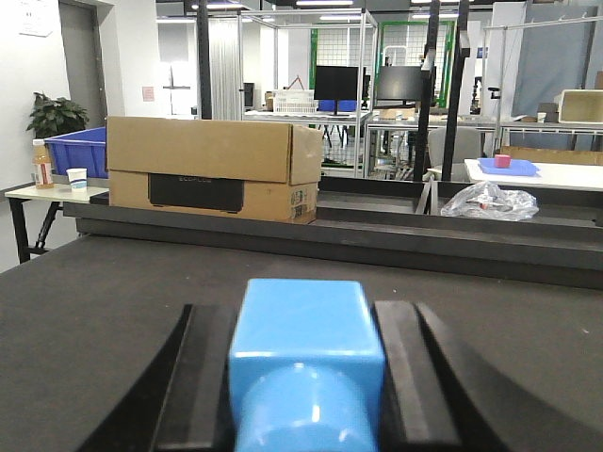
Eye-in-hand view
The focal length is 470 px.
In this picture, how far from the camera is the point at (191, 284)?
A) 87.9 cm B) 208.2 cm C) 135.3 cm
A
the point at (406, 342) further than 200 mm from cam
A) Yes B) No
B
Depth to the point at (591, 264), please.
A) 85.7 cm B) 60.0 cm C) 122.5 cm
A
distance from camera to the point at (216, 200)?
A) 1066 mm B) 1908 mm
A
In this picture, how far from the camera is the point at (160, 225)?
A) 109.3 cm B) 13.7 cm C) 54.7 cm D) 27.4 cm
A
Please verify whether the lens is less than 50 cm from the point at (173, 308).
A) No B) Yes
A
